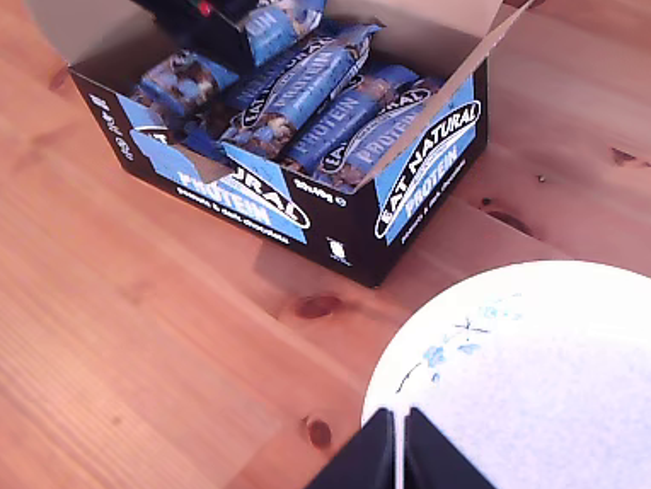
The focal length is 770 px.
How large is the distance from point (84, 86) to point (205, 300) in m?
0.16

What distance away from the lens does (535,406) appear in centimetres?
39.2

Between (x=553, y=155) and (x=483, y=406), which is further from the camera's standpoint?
(x=553, y=155)

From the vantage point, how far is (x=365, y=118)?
48.2 cm

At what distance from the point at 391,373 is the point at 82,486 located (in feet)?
0.59

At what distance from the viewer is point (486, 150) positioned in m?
0.53

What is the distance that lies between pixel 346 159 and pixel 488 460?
0.612 ft

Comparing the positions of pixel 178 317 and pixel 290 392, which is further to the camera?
pixel 178 317

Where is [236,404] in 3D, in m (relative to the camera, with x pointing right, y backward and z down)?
(-0.050, -0.439, 0.091)

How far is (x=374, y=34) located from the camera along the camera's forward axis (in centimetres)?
51.7

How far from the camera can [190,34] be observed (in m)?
0.43

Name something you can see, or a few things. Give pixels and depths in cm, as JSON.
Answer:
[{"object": "box", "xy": [292, 113], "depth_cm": 46.2}]

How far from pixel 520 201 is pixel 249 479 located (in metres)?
0.24

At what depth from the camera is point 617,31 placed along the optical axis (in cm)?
57.6

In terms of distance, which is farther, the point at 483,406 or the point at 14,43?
the point at 14,43

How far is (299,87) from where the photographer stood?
476mm

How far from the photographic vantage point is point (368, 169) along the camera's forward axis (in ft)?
1.44

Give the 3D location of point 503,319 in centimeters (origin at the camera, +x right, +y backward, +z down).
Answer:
(9.9, -41.9, 4.2)
